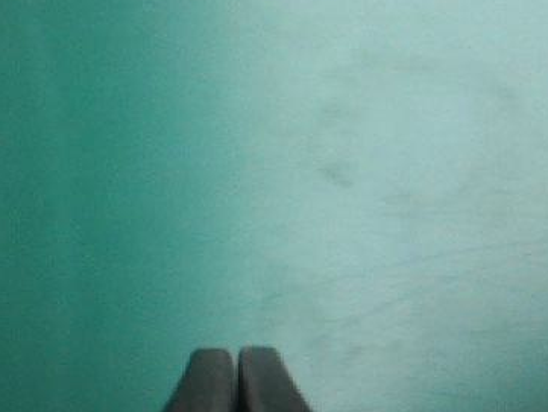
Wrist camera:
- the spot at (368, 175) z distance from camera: 326 mm
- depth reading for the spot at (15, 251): 303 mm
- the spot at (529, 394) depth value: 300 mm
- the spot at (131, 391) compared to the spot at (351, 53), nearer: the spot at (131, 391)
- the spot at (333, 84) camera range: 339 mm
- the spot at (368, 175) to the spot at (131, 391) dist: 133 mm
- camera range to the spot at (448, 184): 328 mm
